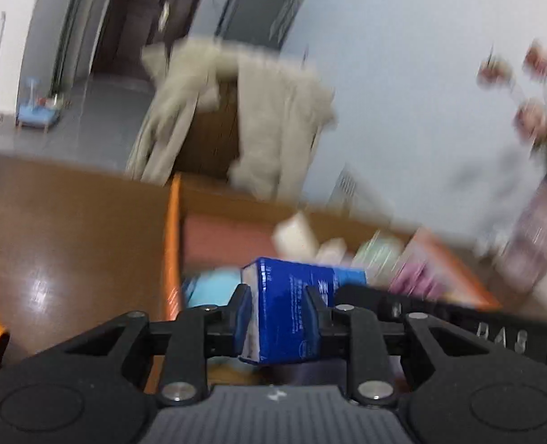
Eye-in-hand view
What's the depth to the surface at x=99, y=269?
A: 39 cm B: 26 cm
B

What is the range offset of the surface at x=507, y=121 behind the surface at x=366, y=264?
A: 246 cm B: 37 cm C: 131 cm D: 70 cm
B

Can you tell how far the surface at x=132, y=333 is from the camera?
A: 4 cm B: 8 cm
B

